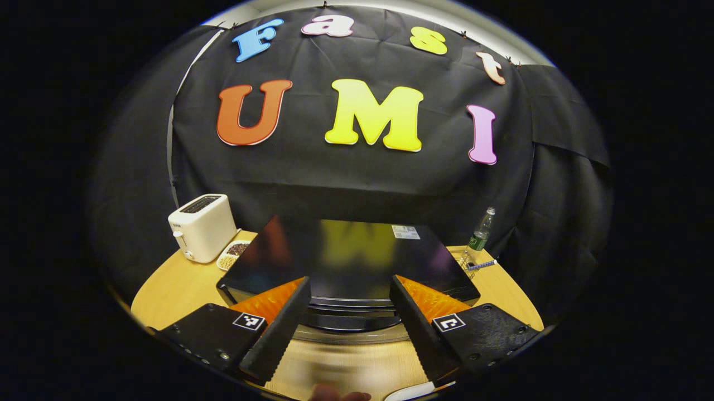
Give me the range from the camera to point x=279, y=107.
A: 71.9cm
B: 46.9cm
B
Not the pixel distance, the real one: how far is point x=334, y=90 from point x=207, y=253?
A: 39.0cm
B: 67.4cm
B
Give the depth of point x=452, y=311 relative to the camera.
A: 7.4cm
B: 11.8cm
A
